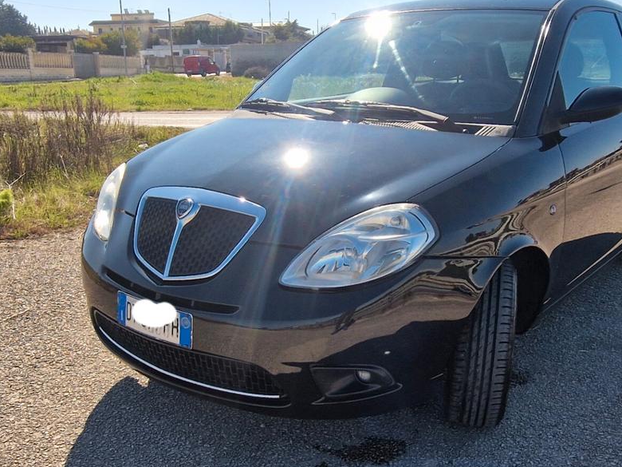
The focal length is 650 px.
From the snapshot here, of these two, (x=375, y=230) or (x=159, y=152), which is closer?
(x=375, y=230)

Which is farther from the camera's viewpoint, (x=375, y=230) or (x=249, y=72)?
(x=249, y=72)

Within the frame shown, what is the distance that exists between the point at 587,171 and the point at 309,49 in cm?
169

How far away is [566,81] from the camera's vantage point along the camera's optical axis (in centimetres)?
292

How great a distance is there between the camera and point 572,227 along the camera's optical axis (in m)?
2.80

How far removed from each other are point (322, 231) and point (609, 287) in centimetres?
273

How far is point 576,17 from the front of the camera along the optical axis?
10.5 ft

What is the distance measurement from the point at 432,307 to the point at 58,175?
232 inches

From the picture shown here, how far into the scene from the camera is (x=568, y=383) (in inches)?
111

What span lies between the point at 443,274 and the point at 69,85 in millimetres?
32714

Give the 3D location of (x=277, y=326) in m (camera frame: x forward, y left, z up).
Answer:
(1.99, 0.10, -0.28)

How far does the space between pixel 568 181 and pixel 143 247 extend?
5.73 feet

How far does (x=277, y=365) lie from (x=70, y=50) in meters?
66.3

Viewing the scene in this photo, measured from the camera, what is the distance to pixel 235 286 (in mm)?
2067

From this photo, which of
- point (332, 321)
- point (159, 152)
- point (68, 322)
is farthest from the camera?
point (68, 322)

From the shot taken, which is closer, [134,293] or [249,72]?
[134,293]

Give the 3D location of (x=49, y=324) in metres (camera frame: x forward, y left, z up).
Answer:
(3.57, 1.39, -0.49)

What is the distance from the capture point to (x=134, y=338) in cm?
236

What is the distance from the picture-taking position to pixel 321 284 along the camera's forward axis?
201cm

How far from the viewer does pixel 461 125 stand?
2687 mm

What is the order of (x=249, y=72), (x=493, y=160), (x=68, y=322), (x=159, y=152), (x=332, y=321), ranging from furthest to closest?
(x=249, y=72) → (x=68, y=322) → (x=159, y=152) → (x=493, y=160) → (x=332, y=321)

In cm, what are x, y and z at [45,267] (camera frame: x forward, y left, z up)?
(456, 179, -24)

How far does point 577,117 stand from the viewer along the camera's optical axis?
2.75 m
